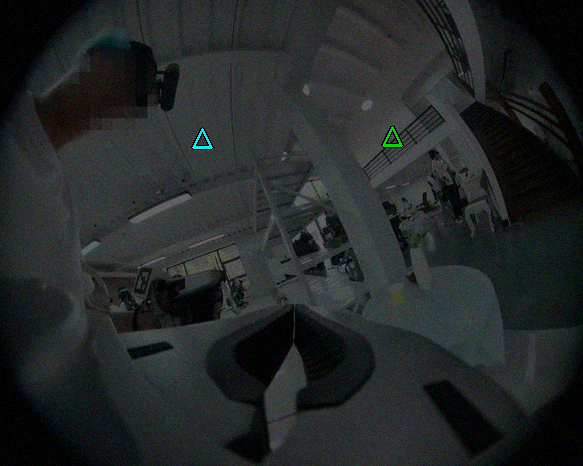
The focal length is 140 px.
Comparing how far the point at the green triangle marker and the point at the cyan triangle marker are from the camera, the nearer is the point at the cyan triangle marker.
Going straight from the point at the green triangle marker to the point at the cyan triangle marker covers 623 cm.
